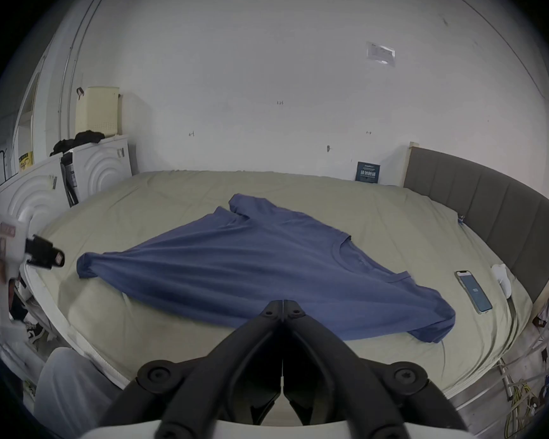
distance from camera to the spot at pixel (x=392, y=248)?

Depth: 40.0 cm.

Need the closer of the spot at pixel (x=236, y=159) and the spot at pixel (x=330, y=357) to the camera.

The nearer one is the spot at pixel (x=330, y=357).

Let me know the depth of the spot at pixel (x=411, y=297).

24.1 cm, roughly.

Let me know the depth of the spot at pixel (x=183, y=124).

Close to 113.3 cm.

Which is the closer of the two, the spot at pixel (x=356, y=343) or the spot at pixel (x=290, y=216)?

The spot at pixel (x=356, y=343) is in front.

